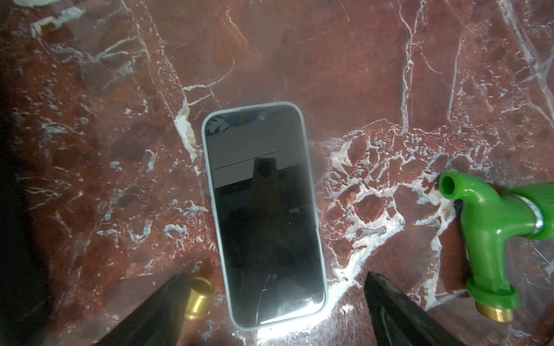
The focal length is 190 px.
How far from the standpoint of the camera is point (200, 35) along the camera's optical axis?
14.8 centimetres

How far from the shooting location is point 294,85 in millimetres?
153

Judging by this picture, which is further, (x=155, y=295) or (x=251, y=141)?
(x=251, y=141)

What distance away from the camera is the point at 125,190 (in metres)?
0.143

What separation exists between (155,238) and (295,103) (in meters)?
0.144

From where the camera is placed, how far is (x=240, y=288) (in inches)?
5.56

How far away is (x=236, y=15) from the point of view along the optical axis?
0.150m

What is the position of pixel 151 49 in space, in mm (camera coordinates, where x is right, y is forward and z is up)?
(-94, 145, 86)

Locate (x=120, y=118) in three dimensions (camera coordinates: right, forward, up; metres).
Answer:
(-0.116, 0.143, 0.037)

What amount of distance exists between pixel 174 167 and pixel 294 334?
0.154m

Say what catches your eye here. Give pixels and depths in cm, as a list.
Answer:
- marble table [359,60]: 15.8 cm

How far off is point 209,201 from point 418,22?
22.0cm

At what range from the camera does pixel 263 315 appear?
14.3cm

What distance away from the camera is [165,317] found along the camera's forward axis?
77mm

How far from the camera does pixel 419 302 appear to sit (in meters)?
0.161

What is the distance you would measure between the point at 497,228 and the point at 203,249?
8.54 inches

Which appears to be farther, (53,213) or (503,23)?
(503,23)

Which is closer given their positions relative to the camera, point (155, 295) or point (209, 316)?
point (155, 295)
